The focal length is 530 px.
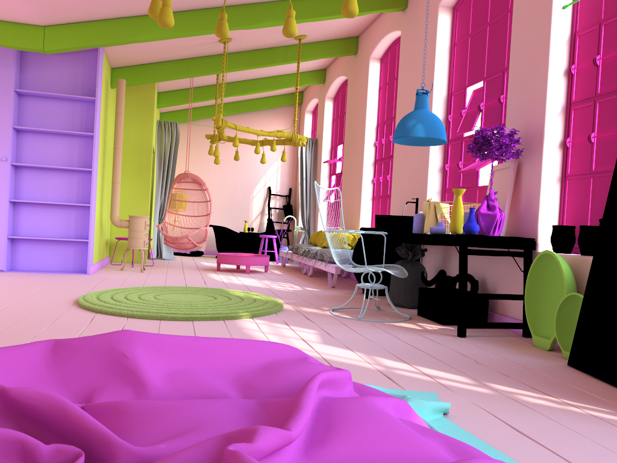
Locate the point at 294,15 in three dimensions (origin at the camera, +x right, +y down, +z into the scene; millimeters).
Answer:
(-92, -1440, 3463)

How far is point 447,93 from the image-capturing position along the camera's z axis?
642cm

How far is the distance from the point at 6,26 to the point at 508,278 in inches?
237

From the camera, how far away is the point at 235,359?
1505 millimetres

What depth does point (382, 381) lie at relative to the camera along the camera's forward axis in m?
2.86

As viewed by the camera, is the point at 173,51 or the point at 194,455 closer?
the point at 194,455

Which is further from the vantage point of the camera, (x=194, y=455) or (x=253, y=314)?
(x=253, y=314)

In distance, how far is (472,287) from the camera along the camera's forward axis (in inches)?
198

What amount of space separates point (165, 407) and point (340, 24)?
8.14 m

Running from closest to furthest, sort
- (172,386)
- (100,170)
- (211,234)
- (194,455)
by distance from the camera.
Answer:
(194,455)
(172,386)
(100,170)
(211,234)

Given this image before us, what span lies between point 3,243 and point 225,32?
480cm

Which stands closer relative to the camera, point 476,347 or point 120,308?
point 476,347

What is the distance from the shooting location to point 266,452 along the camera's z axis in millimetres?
779

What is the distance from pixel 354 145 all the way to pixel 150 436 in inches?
331

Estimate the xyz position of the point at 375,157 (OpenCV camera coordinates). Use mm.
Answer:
(1088, -1305, 8655)

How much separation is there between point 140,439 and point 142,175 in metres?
8.86

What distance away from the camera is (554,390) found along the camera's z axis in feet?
9.35

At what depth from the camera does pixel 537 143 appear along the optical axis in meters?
4.46

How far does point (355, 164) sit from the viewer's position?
9.01 meters

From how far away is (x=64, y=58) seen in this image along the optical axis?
7.16m

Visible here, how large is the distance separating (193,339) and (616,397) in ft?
7.88

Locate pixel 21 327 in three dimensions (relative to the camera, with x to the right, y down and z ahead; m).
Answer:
(-1.96, 0.61, 3.65)

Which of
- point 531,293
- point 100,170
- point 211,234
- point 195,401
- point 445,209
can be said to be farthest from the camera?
point 211,234
